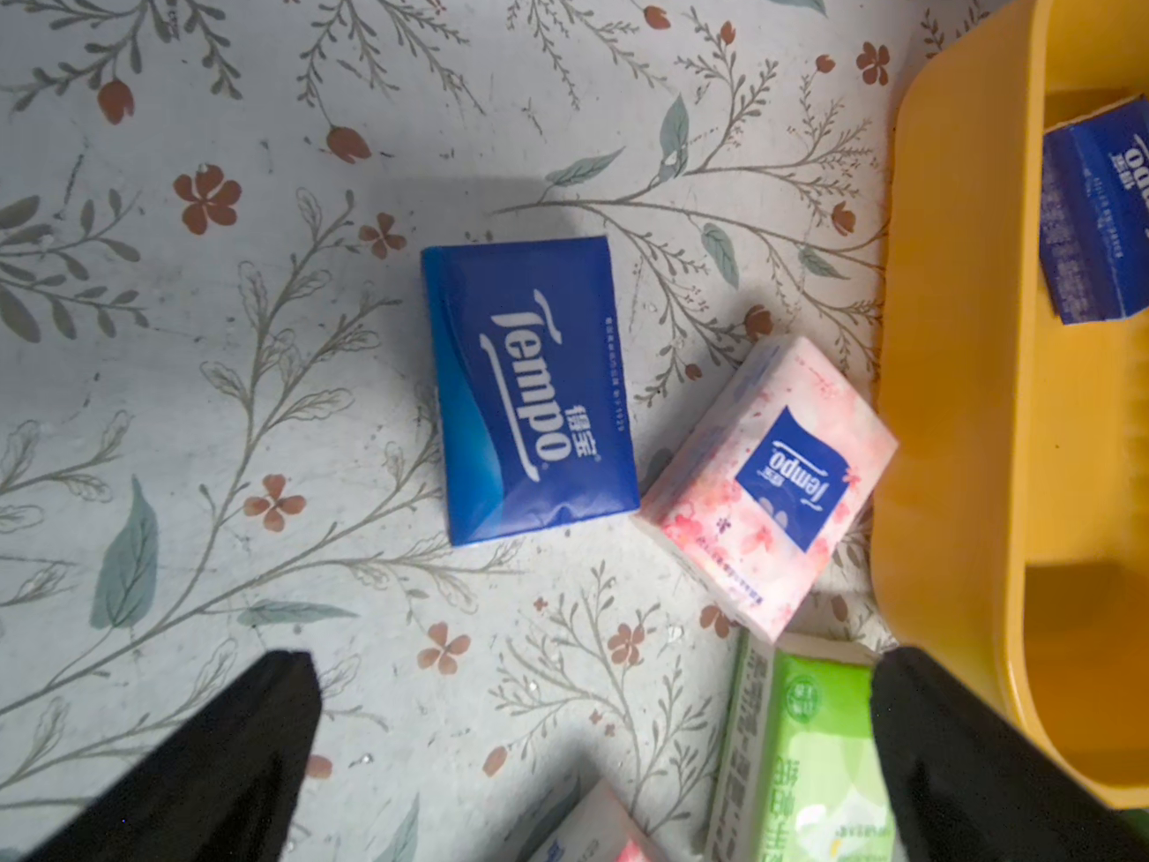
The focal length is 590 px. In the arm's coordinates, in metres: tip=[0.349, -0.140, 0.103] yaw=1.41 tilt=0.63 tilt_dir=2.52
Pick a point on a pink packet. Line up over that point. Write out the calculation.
Pink packet: pixel (764, 488)
Spot straight below the gripper: (493, 547)
Error right in the picture ≈ 0.076 m
Error up in the picture ≈ 0.017 m
Picture right, in the arm's axes = (cos(yaw), sin(yaw)) = (cos(1.41), sin(1.41)) = (0.160, 0.987)
Picture up, in the arm's axes = (-sin(yaw), cos(yaw)) = (-0.987, 0.160)
Move = error right × picture right + error up × picture up = 0.076 × (0.160, 0.987) + 0.017 × (-0.987, 0.160) = (-0.005, 0.078) m
Target = tip + move = (0.349, -0.140) + (-0.005, 0.078) = (0.344, -0.062) m
Distance to move = √((-0.005)² + 0.078²) = 0.078 m
Already lined up (within 0.02 m)? 0.078 ≥ 0.02, so no
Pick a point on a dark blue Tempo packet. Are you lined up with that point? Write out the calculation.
Dark blue Tempo packet: pixel (541, 469)
Spot straight below the gripper: (493, 547)
Error right in the picture ≈ 0.008 m
Error up in the picture ≈ 0.025 m
Picture right, in the arm's axes = (cos(yaw), sin(yaw)) = (cos(1.41), sin(1.41)) = (0.160, 0.987)
Picture up, in the arm's axes = (-sin(yaw), cos(yaw)) = (-0.987, 0.160)
Move = error right × picture right + error up × picture up = 0.008 × (0.160, 0.987) + 0.025 × (-0.987, 0.160) = (-0.023, 0.012) m
Target = tip + move = (0.349, -0.140) + (-0.023, 0.012) = (0.326, -0.128) m
Distance to move = √((-0.023)² + 0.012²) = 0.026 m
Lined up (within 0.02 m)? 0.026 ≥ 0.02, so no
